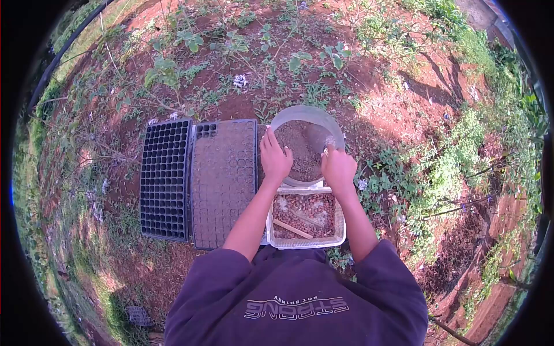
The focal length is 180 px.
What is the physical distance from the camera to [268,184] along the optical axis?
45.1cm

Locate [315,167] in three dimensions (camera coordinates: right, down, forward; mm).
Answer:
(108, -25, 610)

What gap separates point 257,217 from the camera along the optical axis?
15.08 inches

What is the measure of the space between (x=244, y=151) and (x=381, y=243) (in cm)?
56.3

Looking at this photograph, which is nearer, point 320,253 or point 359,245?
point 359,245

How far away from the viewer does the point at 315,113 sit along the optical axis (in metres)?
0.558

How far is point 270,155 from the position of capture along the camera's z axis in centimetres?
48.9

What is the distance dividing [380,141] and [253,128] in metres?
1.384

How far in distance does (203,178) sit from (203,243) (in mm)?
261

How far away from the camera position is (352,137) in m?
1.546

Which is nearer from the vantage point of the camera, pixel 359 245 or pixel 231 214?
pixel 359 245

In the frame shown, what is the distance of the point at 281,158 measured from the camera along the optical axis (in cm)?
48.9

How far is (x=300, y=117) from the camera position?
1.910 ft

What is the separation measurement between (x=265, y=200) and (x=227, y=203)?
0.937 ft

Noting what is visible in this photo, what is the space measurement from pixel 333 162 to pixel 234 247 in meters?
0.286

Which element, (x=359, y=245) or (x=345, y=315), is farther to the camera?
(x=359, y=245)

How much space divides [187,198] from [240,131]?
36.3 centimetres

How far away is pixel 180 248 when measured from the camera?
1.348 m

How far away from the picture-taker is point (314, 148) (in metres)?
0.607

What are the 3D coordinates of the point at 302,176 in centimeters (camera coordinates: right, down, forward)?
(6.3, 0.7, 59.0)

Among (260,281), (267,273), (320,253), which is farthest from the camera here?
(320,253)

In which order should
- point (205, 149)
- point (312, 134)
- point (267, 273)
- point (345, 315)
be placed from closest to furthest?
point (345, 315), point (267, 273), point (312, 134), point (205, 149)

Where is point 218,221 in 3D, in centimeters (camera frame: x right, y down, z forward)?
(-25.1, 18.0, 63.0)
